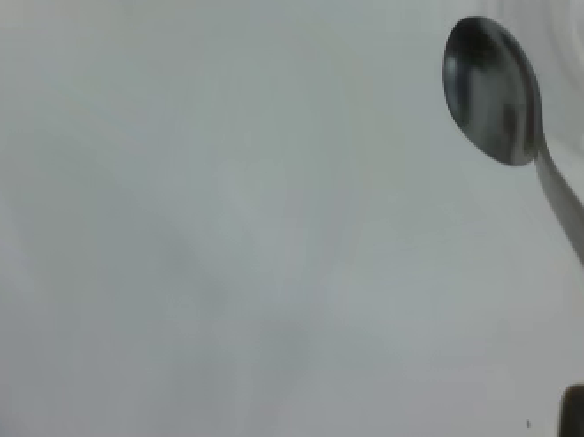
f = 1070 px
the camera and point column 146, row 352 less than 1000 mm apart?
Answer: Yep
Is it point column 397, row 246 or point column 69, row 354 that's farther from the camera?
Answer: Point column 69, row 354
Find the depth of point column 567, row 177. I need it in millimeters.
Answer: ~263 mm
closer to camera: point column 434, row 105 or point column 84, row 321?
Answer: Point column 434, row 105
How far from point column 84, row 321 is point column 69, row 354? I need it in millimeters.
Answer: ~22 mm
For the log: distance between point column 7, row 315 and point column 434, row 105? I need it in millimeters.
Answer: ~271 mm
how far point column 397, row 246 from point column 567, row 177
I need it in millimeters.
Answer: ~59 mm
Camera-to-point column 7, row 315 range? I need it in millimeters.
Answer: ~488 mm
